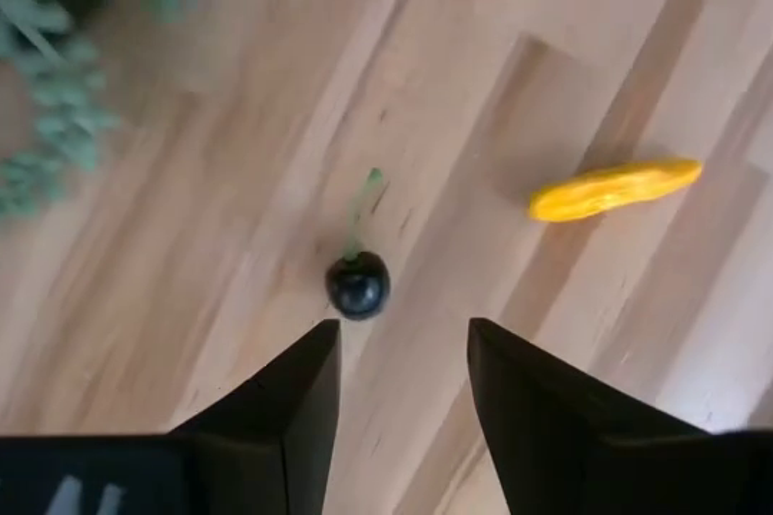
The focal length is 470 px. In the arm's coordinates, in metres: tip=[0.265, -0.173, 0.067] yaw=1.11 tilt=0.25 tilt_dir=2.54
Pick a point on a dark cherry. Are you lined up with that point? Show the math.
Dark cherry: pixel (355, 276)
Going straight down, the gripper lands at: (389, 291)
Gap right in the picture: about -0.012 m
Gap up in the picture: about 0.006 m
Picture right, in the arm's axes = (cos(yaw), sin(yaw)) = (cos(1.11), sin(1.11)) = (0.445, 0.896)
Picture up, in the arm's axes = (-sin(yaw), cos(yaw)) = (-0.896, 0.445)
Move = gap right * picture right + gap up * picture up = -0.012 * (0.445, 0.896) + 0.006 * (-0.896, 0.445) = (-0.011, -0.008) m
Goal = tip + move = (0.265, -0.173) + (-0.011, -0.008) = (0.254, -0.181) m
Length of the move = sqrt((-0.011)^2 + (-0.008)^2) = 0.014 m
Lined up (within 0.02 m)? 0.014 < 0.02, so yes
